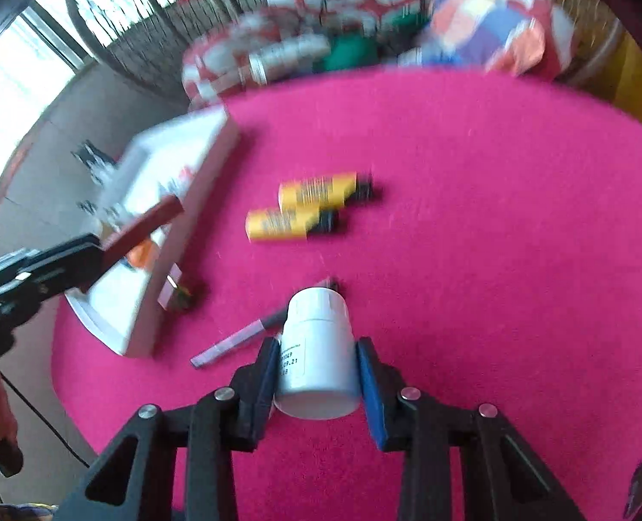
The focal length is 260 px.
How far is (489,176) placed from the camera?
0.179 meters

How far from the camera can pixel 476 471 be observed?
0.044m

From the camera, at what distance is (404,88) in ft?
0.796

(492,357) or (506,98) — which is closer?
(492,357)

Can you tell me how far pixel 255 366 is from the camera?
0.291ft

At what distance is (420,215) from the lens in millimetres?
188

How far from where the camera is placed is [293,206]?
0.214m

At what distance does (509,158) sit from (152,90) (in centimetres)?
56.5

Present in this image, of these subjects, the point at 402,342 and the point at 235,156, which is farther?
the point at 235,156

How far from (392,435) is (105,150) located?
2.443 feet

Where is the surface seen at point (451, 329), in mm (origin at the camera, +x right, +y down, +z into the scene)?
(86, 44, 154)

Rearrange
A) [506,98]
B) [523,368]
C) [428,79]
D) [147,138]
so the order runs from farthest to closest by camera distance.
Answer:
[147,138] → [428,79] → [506,98] → [523,368]

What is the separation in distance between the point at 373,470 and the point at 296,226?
19.0cm

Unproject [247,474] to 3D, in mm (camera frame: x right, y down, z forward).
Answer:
(-60, 175, 158)

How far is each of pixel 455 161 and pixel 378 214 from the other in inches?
3.34

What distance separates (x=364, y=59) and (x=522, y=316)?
397 millimetres

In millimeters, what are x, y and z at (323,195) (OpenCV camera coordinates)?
(2, -52, 207)

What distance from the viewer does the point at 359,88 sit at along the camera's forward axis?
0.263 meters

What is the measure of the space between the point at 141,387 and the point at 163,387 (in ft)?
0.147

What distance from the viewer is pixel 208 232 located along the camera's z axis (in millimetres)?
254

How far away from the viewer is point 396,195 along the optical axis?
0.201 m

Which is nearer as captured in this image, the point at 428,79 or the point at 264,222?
the point at 264,222

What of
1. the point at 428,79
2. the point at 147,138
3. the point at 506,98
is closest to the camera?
the point at 506,98
